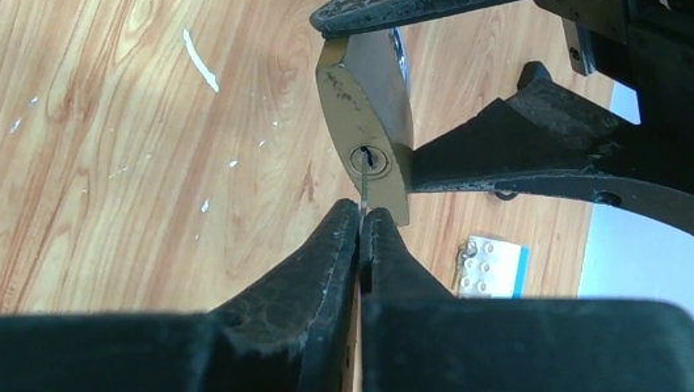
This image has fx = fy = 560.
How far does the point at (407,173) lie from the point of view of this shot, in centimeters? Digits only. 19.4
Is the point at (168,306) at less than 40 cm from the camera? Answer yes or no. yes
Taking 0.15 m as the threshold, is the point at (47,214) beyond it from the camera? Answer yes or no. yes
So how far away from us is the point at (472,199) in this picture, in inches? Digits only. 19.1
